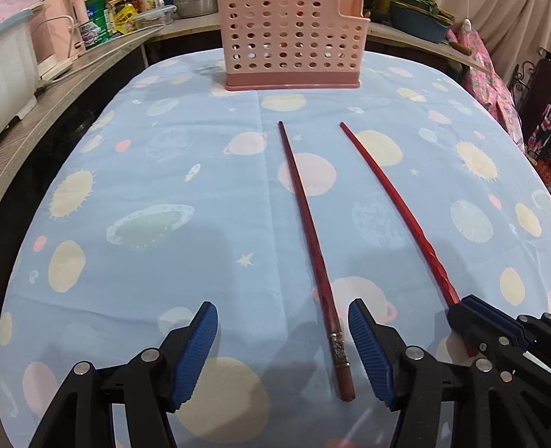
Q: distance between the pink perforated utensil basket @ [289, 43] and the spot at [224, 26]?
Answer:
It comes to 8.2 centimeters.
Quick one: the spot at [334, 425] or the pink perforated utensil basket @ [289, 43], which is farther out from the camera?
Answer:
The pink perforated utensil basket @ [289, 43] is more distant.
How much distance separates the camera from the spot at [224, 26]?
Answer:
Roughly 23.0 centimeters.
Camera distance of the spot at [214, 255]?
Answer:
The spot at [214, 255] sits about 16.3 centimeters away.
What is the depth value of the tablecloth @ [136, 184]?
Answer:
I'd say 20.3 centimeters.
I'm trying to figure out if the spot at [111, 115] or the spot at [435, 320] is closer to the camera. Which?
Answer:
The spot at [435, 320] sits closer.
